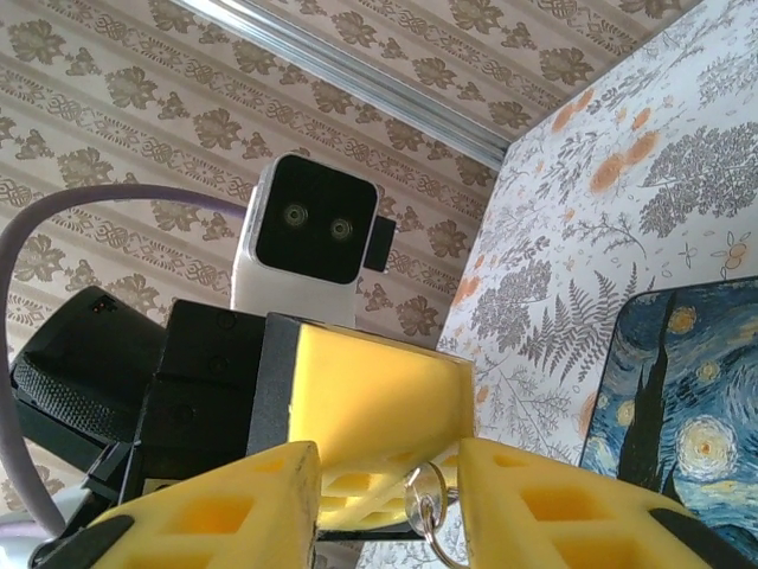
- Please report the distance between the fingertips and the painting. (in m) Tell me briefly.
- Straight-line range from the fingertips to the painting: 0.146 m.
